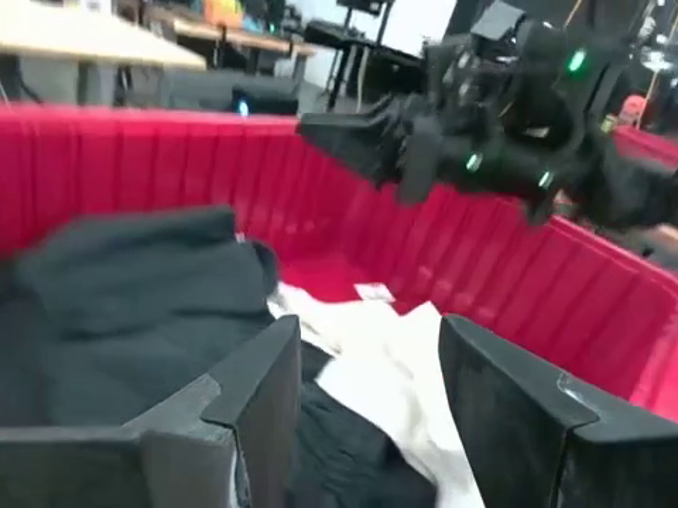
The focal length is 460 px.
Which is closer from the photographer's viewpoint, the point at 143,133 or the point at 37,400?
the point at 37,400

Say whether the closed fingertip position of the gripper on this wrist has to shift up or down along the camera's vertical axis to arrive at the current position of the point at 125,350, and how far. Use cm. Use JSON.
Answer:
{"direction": "down", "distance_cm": 4.1}

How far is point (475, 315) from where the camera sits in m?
0.561

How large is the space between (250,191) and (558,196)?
0.983ft

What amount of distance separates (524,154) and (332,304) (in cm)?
29.6

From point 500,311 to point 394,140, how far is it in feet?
0.990

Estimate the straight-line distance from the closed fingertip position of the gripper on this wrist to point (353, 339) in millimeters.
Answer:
373

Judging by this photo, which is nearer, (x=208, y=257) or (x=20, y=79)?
(x=208, y=257)

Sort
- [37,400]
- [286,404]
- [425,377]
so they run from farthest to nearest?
[425,377] → [37,400] → [286,404]

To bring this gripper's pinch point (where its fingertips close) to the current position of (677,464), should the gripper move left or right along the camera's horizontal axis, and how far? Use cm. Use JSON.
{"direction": "right", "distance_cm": 2.4}

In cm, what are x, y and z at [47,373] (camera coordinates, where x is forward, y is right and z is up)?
(26.7, -17.5, -7.2)

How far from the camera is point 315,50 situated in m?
3.437

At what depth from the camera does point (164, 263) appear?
36.9 centimetres

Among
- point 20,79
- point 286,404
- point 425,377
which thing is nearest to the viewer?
point 286,404

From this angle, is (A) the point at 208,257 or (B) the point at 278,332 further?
(A) the point at 208,257

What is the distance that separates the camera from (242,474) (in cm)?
5.9

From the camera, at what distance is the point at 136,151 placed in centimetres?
38.3

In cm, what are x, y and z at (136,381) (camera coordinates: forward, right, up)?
(26.7, -12.1, -7.6)

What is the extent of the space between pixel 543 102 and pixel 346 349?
0.275m

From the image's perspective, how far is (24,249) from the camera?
0.354 meters

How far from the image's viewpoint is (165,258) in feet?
1.231

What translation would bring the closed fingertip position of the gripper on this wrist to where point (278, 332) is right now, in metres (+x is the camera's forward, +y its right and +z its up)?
(-0.015, -0.020, 0.004)

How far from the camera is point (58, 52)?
4.727 feet

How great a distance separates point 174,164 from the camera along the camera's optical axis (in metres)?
0.412

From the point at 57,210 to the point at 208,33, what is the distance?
282.6cm

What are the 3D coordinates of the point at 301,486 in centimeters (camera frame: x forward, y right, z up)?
(26.7, -2.2, -13.8)

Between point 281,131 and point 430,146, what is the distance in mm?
226
